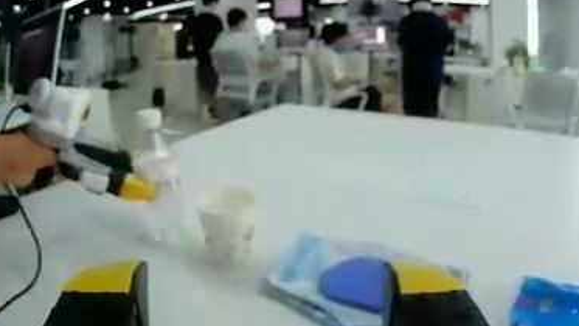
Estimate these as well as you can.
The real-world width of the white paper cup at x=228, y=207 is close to 5.6 cm.
